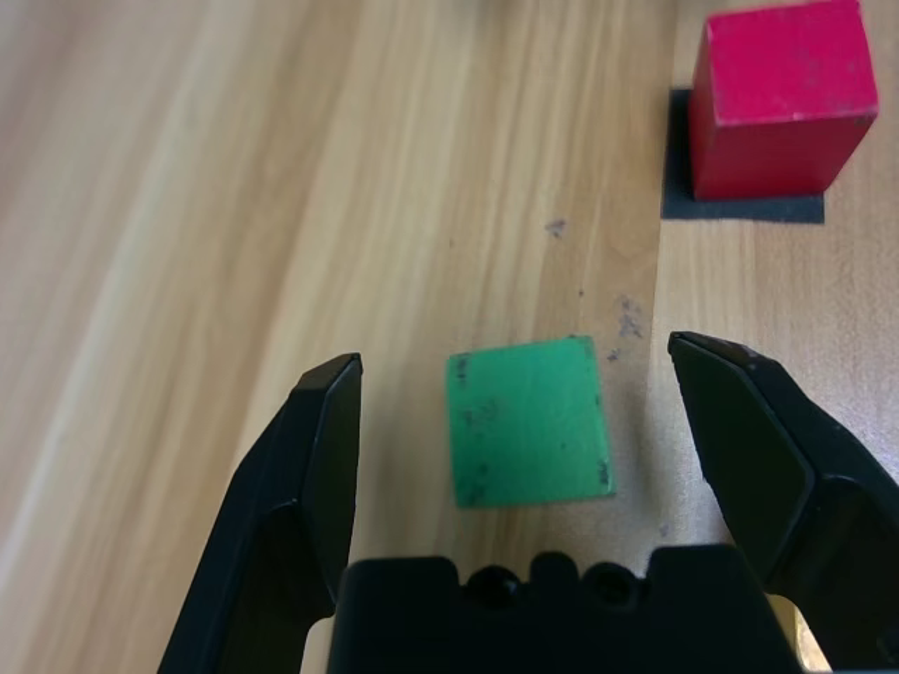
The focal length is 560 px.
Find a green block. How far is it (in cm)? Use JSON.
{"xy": [526, 420], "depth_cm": 13.8}
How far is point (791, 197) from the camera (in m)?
0.175
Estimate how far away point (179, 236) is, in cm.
23.1
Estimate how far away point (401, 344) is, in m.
0.189
